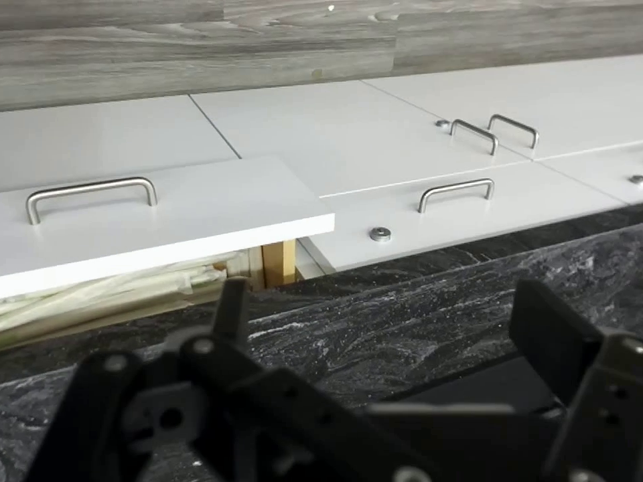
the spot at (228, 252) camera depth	42.7 centimetres.
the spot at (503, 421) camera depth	9.6 centimetres.
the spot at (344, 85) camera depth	111.3 centimetres.
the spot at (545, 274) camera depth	53.3 centimetres.
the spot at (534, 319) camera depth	15.1 centimetres.
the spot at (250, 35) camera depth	113.0 centimetres.
